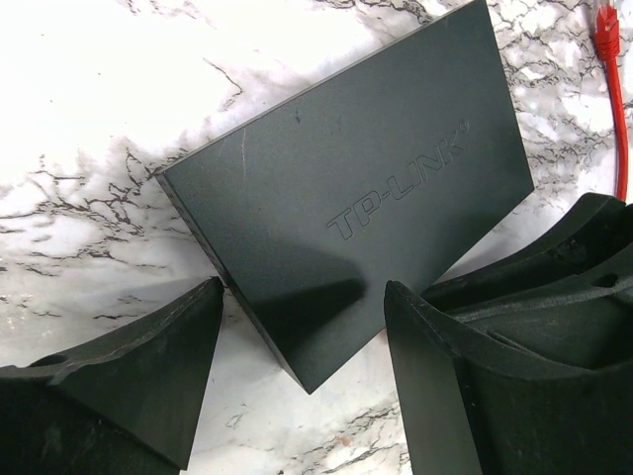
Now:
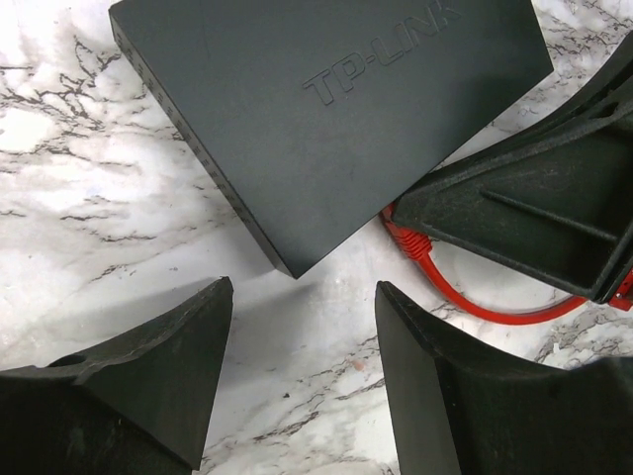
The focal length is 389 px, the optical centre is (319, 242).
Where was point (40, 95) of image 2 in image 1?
[88, 203]
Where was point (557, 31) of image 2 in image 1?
[540, 143]
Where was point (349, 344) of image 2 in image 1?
[340, 423]
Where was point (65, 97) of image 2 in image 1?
[111, 204]
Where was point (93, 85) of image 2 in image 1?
[138, 193]
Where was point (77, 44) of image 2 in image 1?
[128, 155]
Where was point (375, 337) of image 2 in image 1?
[363, 415]
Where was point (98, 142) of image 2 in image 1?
[136, 246]
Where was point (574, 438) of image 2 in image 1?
on the gripper
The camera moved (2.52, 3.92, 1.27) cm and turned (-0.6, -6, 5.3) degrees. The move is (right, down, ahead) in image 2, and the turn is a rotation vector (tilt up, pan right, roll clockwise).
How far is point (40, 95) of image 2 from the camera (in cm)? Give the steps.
Match in image 1: (88, 203)
Lens distortion: small
Without the rotation = (88, 203) rotated by (0.6, 6, -5.3) degrees = (137, 220)
Shift in y = 220 - 95 = 125 px
Pixels from centre = 220 - 242 = -22 px
Depth = (focal length * move down - pixels from centre * move ahead) / shift = (389 * 3.92 - (-22) * 1.27) / 125 = (1524.88 - (-27.94)) / 125 = 1552.82 / 125 = 12.4 cm
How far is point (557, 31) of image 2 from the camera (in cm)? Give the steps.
Match in image 1: (540, 143)
Lens distortion: small
Without the rotation = (540, 143) rotated by (0.6, 6, -5.3) degrees = (587, 108)
Shift in y = 108 - 31 = 77 px
Pixels from centre = 108 - 242 = -134 px
Depth = (focal length * move down - pixels from centre * move ahead) / shift = (389 * 3.92 - (-134) * 1.27) / 77 = (1524.88 - (-170.18)) / 77 = 1695.06 / 77 = 22.0 cm
